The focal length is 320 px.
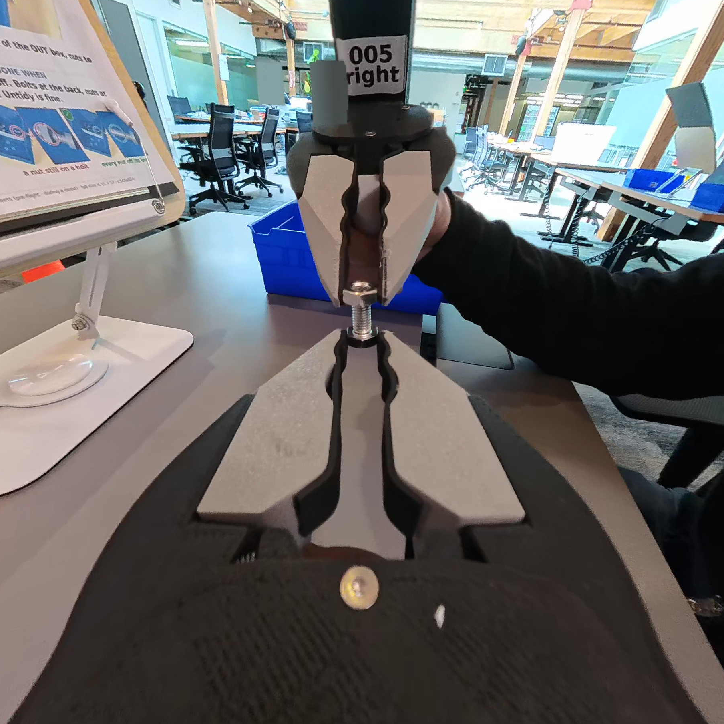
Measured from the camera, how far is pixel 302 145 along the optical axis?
0.614 feet

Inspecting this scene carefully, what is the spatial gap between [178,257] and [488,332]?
21.92 inches

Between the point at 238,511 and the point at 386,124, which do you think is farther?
the point at 386,124

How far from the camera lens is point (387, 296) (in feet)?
0.429

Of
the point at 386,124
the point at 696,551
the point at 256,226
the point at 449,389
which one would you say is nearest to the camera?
the point at 449,389

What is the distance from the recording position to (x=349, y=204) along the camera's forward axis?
165 mm

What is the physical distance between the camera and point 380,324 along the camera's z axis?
1.475 feet

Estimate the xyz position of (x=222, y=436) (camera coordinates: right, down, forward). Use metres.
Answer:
(-0.035, 0.018, 0.081)

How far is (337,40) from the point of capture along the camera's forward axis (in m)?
0.177

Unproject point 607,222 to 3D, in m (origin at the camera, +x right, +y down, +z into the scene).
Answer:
(2.718, -1.555, 3.553)

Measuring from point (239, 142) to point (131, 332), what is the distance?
4767 mm

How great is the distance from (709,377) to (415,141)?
34.7cm

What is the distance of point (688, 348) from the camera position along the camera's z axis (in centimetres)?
29.3

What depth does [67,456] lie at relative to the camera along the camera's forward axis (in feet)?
0.834

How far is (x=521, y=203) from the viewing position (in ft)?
16.350

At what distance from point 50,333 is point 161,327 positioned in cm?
11.5

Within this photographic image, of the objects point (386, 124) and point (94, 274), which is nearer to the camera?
point (386, 124)
